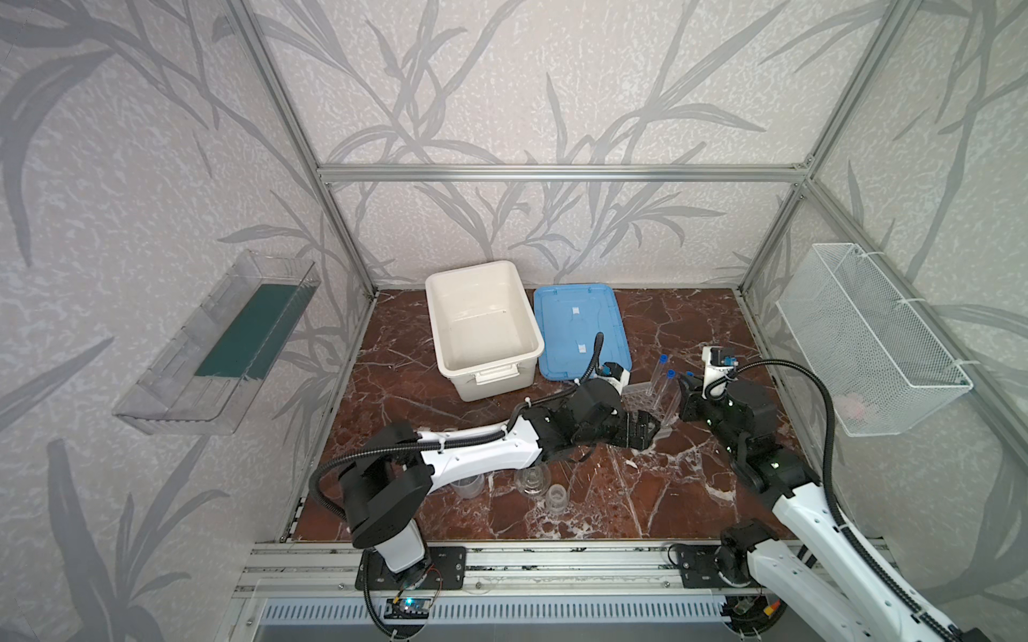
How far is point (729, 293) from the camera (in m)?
1.23
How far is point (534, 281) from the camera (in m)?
1.26
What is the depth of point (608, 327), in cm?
113.5
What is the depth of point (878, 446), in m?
0.80
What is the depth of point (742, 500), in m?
0.85
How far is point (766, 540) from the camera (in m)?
0.65
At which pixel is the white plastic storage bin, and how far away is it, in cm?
(486, 336), 111.4 cm
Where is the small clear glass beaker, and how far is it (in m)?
(557, 504), 0.824 m
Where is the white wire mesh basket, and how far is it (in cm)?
(878, 362), 64.5 cm
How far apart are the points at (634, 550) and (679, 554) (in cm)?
8.6
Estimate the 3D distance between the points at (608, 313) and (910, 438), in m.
0.70
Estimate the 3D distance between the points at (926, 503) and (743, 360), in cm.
45.0
